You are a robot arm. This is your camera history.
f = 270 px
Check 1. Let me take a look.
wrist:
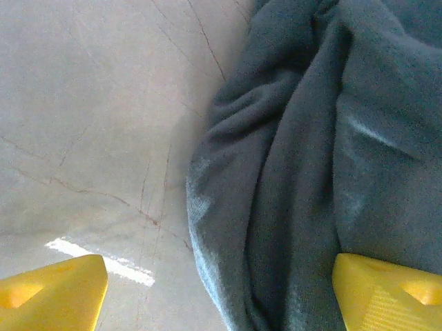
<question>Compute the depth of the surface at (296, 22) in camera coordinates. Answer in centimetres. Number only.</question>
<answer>10.9</answer>
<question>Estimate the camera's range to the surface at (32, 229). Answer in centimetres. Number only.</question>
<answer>10.1</answer>
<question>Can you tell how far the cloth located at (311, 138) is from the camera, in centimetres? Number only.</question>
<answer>9.8</answer>
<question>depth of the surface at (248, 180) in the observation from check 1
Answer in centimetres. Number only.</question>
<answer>10.3</answer>
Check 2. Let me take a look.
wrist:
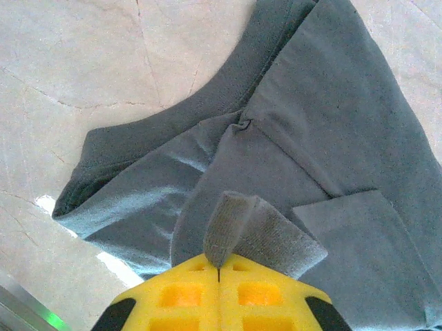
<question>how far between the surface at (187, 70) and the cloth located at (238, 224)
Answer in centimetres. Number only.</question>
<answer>13.4</answer>
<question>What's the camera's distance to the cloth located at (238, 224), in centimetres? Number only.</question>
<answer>8.9</answer>
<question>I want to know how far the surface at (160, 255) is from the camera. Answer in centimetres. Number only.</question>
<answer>17.7</answer>
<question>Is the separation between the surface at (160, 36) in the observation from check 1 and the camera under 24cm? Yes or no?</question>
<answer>Yes</answer>
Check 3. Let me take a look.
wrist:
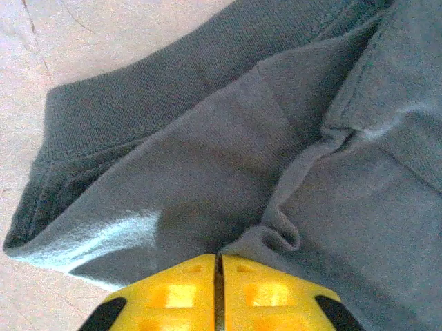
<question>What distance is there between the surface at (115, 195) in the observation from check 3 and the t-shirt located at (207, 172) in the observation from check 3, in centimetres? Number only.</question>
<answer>3.3</answer>
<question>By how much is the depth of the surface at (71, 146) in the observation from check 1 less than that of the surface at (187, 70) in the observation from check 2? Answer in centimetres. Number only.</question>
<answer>8.8</answer>
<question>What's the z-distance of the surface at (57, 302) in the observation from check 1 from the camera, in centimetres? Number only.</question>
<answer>6.7</answer>
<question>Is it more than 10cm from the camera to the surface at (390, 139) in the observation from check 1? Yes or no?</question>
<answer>No</answer>
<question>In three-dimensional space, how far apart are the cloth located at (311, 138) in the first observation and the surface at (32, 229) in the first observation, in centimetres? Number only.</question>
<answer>11.0</answer>
